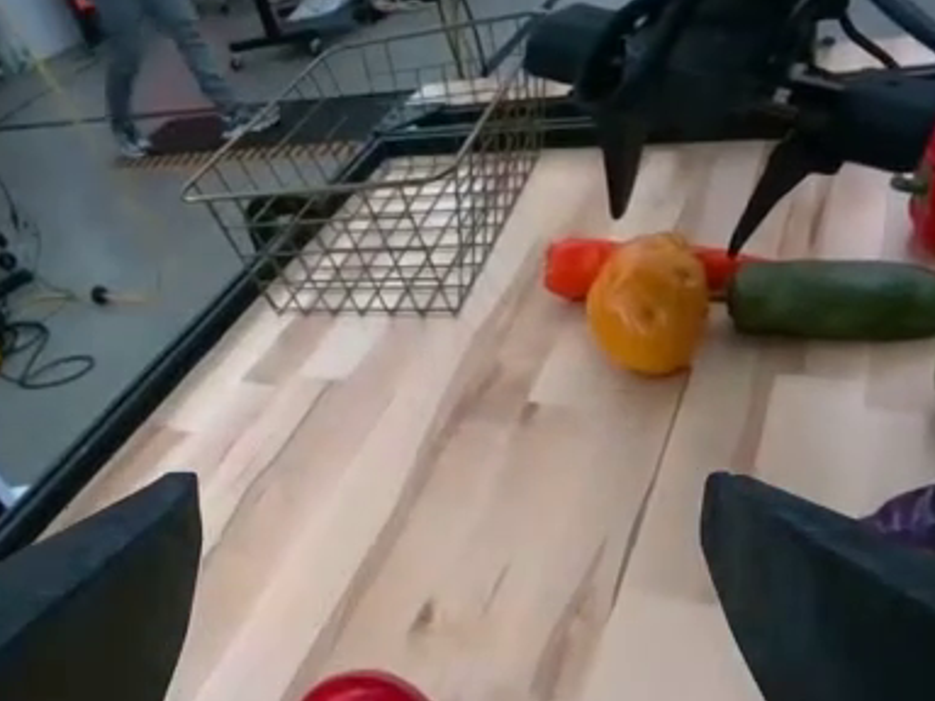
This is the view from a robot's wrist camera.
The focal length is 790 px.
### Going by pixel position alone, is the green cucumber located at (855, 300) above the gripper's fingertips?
yes

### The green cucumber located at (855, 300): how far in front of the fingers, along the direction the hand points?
0.318 meters

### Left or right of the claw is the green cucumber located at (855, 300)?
right

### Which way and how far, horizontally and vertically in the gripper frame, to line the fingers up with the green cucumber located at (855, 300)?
0.246 meters to the right, then 0.056 meters down

